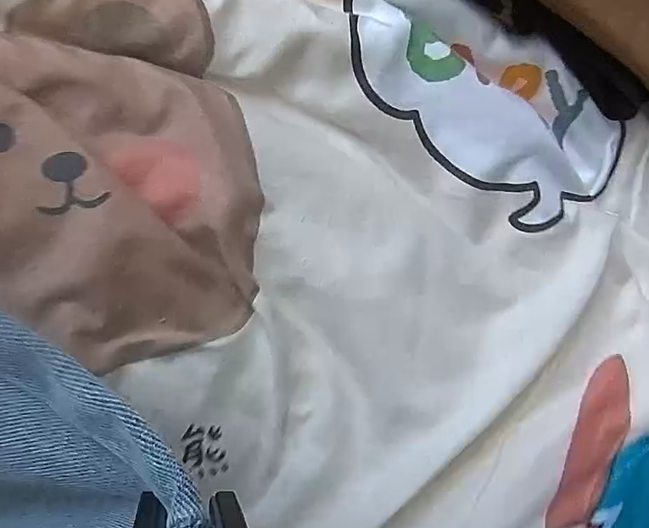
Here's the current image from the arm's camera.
Please tell me the depth of the point at column 75, row 300 as seen from the camera. [m] Number only.
Answer: 0.217
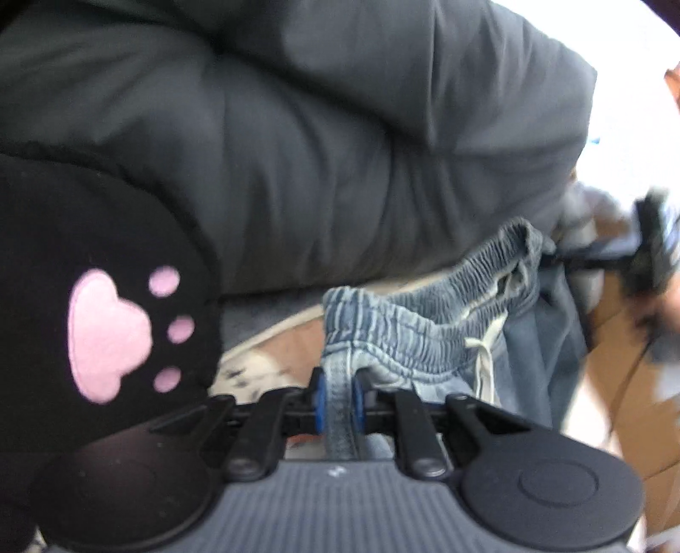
Please tell me the depth of the point at column 420, row 136 as seen from the camera. [m] Number only.
Answer: 0.258
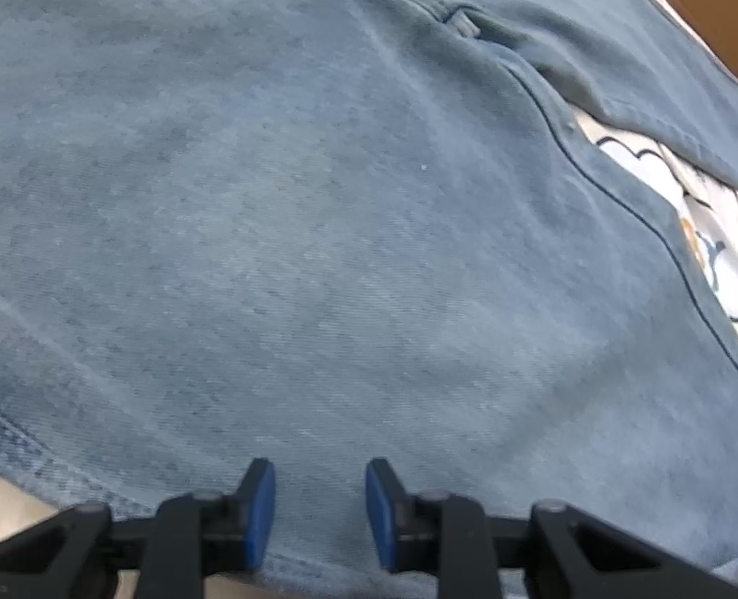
Please tell me the depth of the point at column 571, row 547 as seen from the camera. [m] Number only.
Answer: 0.073
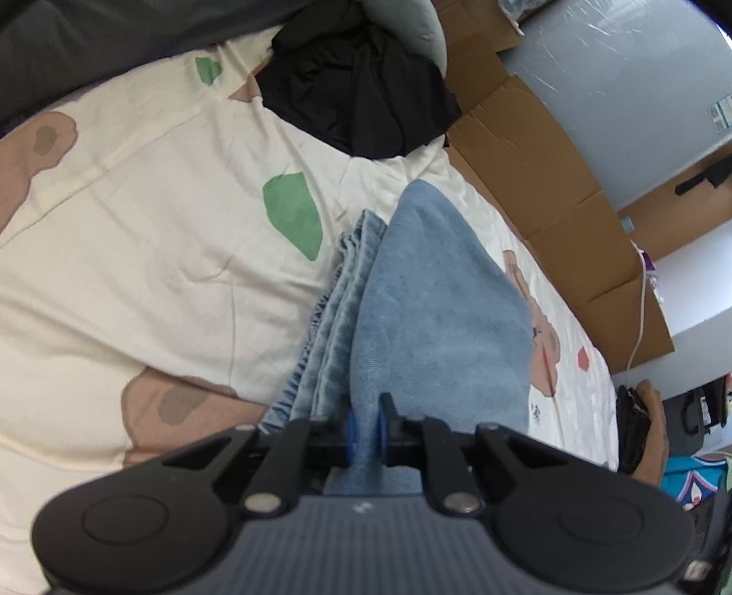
Please tell me the depth of the point at column 96, row 426 as seen from the camera. [m] Number only.
Answer: 0.134
